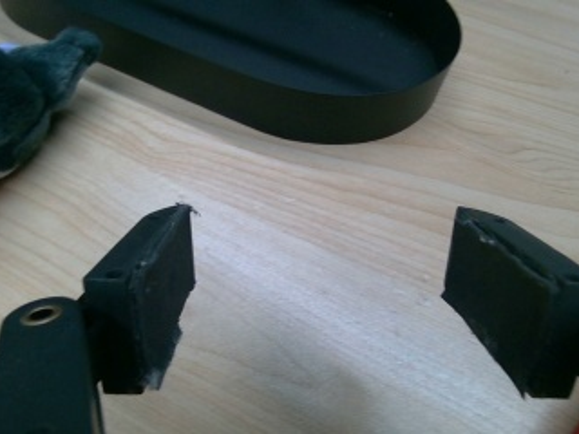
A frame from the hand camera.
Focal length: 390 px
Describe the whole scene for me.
My two dark gripper fingers are open above a bare patch of light wood-grain surface. Beyond them is a black tray with rounded ends, partly cut off by the top of the view. At the left edge there is part of a dark, fuzzy object that looks like a plush toy.
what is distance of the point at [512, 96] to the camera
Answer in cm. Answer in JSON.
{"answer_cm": 23.3}
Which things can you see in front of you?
I can see a black tray with rounded ends, part of a dark plush-looking object, and my two dark gripper fingers.
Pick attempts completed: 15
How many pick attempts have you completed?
I have completed 15 pick attempts.
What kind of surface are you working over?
I'm working over a light-coloured surface with a wood grain.
